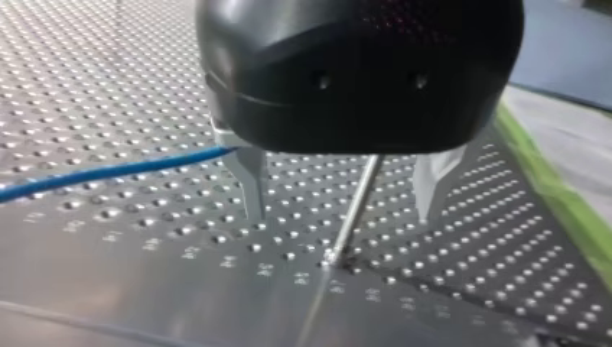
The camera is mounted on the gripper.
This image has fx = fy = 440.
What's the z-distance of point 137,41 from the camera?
The depth is 19.0 inches.
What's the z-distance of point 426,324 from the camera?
The depth is 9.0 inches.
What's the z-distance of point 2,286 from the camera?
The depth is 7.2 inches.
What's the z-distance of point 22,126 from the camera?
The depth is 11.3 inches.
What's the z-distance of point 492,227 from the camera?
The depth is 13.1 inches.
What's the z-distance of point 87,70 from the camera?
The depth is 15.2 inches.
